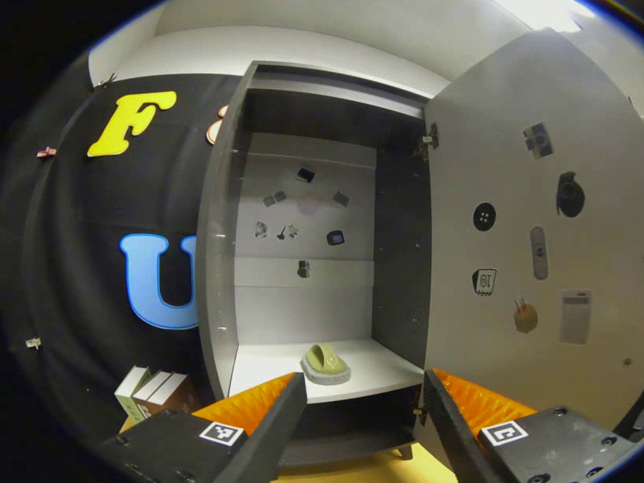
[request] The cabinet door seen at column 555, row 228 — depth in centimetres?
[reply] Approx. 18.2 centimeters
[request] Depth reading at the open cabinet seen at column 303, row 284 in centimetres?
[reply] Approx. 62.9 centimeters
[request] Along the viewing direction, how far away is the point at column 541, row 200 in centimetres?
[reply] Approx. 20.1 centimeters
